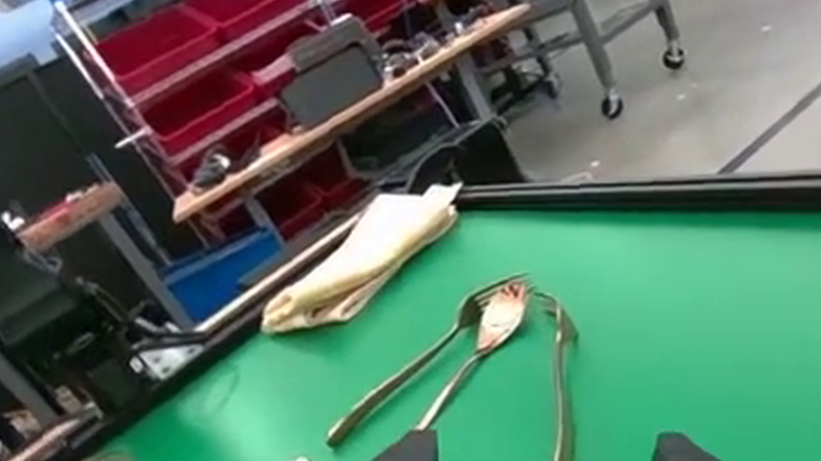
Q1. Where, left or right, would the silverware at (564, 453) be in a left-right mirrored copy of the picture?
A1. left

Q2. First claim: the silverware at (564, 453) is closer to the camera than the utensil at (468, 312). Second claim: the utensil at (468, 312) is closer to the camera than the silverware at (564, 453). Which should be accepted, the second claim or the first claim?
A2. the first claim

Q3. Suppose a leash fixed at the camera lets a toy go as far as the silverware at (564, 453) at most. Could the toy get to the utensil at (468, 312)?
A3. no

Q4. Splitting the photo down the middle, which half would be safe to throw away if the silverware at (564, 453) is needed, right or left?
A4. left

